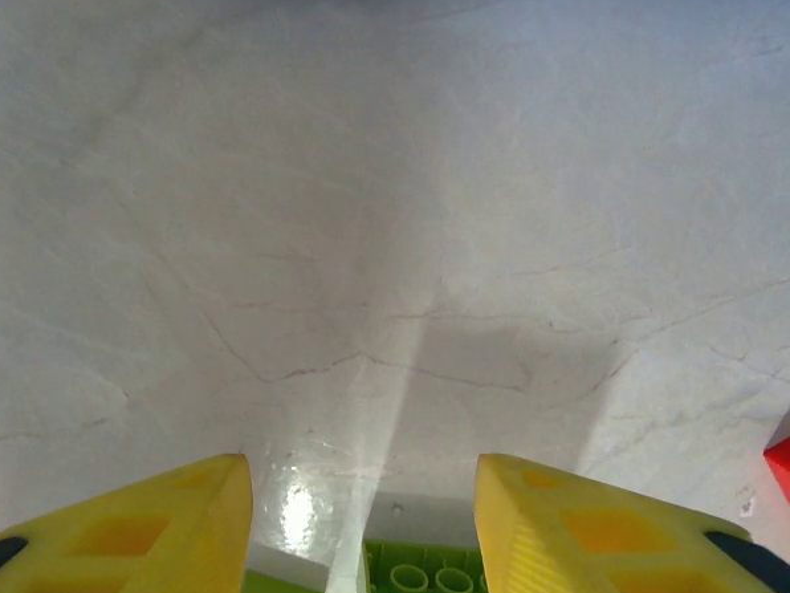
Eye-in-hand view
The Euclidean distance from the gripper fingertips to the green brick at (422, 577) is 11cm.
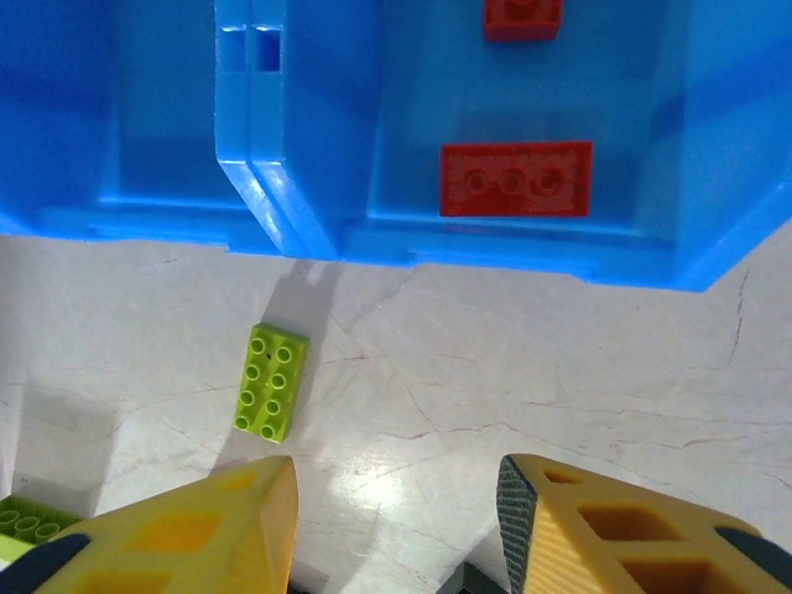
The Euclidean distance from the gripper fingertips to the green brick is 19cm.
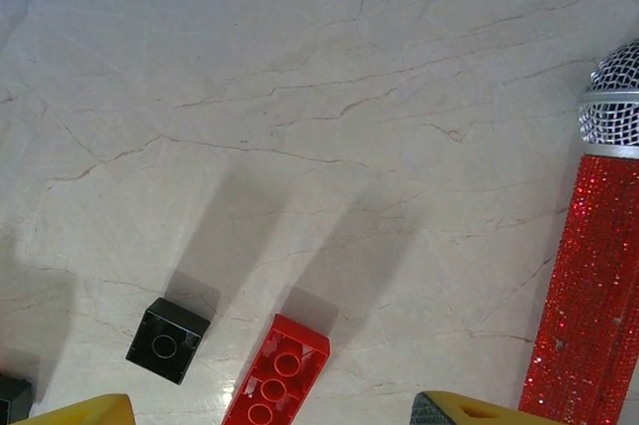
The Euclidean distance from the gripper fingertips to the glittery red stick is 16cm.
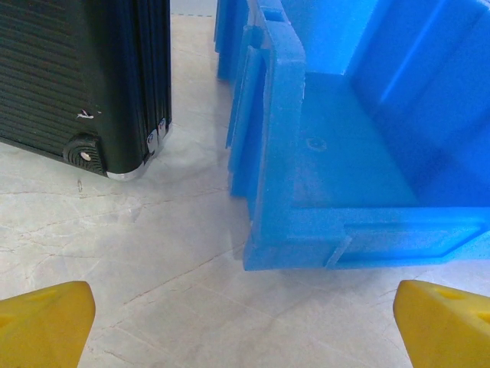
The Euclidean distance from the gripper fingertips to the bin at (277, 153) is 5cm.
